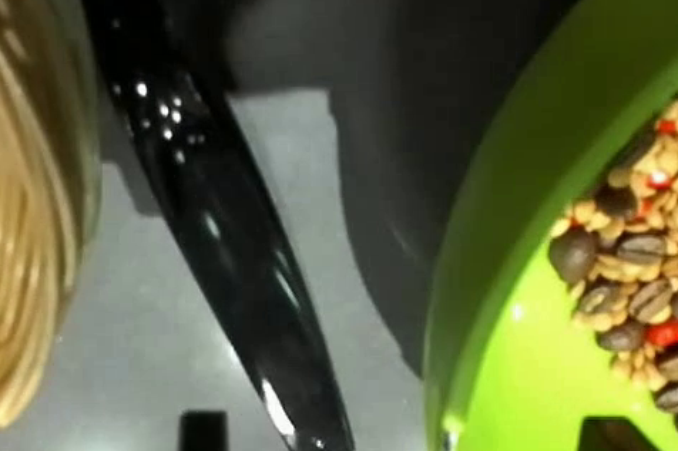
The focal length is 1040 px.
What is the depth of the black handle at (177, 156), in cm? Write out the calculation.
Real span ≈ 2.2 cm
Edge pixels: (143, 170), (241, 132)
Span in the image = sqrt((241 - 143)^2 + (170 - 132)^2) = 105 px
Depth = focal length * real span / span in the image = 1040 * 2.2 / 105 = 21.8 cm
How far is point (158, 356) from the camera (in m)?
0.264
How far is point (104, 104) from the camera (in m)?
0.218
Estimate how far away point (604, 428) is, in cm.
16.0
